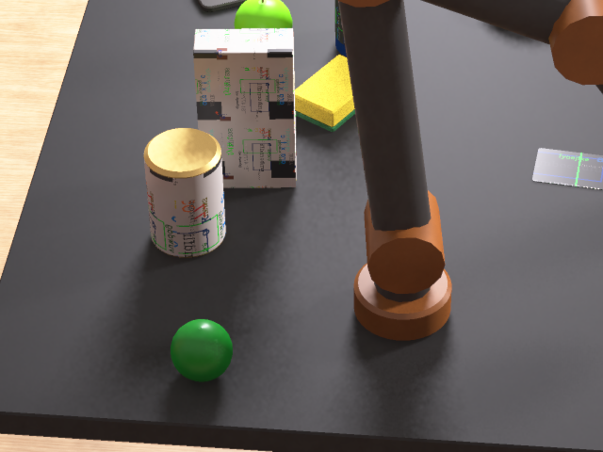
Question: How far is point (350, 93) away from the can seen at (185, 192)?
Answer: 0.28m.

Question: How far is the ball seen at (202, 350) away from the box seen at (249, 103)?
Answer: 0.29m.

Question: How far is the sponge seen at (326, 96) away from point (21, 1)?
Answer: 1.52m.

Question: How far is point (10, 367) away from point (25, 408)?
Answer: 0.05m.

